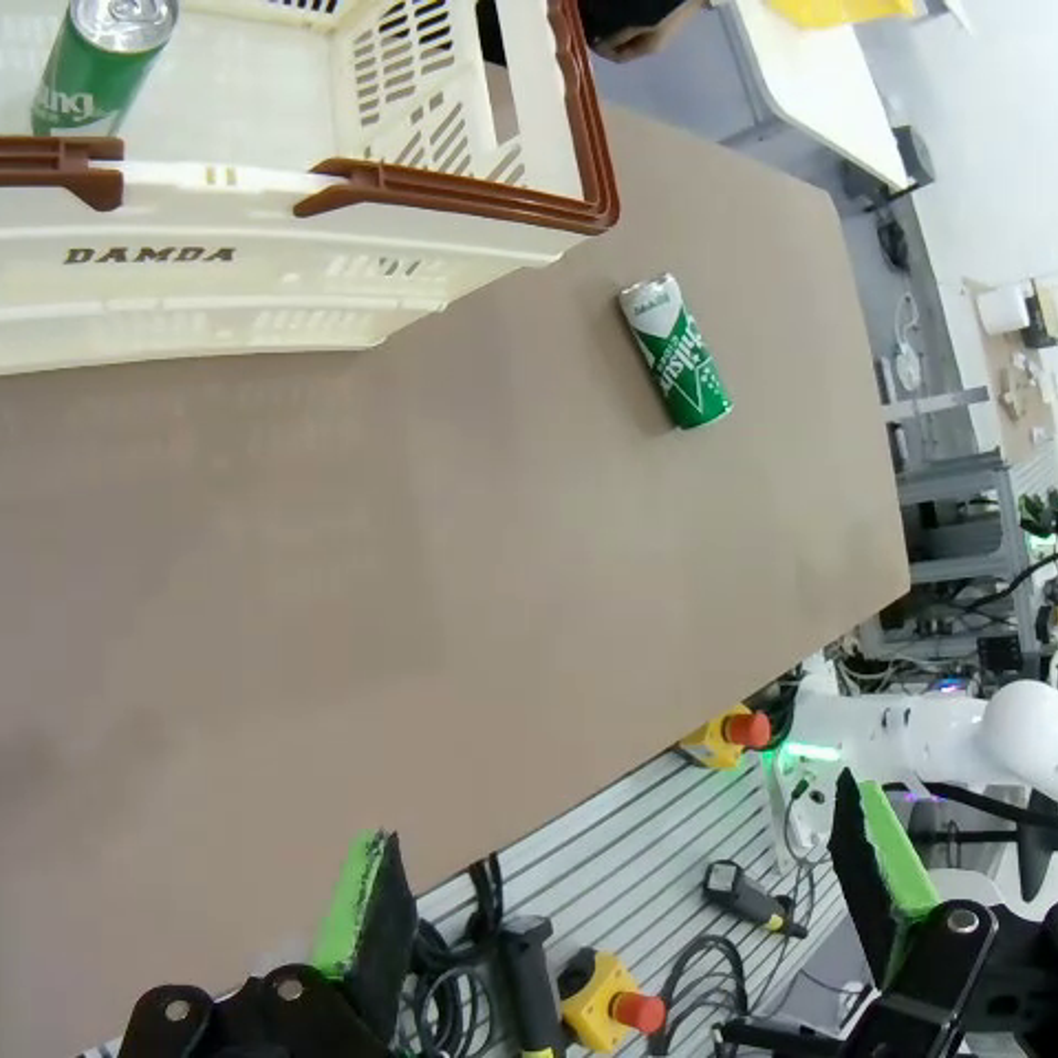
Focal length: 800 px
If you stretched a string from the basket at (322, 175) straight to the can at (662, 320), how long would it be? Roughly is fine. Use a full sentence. Between the basket at (322, 175) and the can at (662, 320), the distance is 49 centimeters.
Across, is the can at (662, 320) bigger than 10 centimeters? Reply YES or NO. NO
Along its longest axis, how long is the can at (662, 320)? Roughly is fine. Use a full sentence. The actual length of the can at (662, 320) is close to 15 centimeters.
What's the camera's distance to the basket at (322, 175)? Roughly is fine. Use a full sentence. The distance from the camera to the basket at (322, 175) is 24 centimeters.
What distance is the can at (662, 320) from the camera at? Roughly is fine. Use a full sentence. The camera is separated from the can at (662, 320) by 70 centimeters.
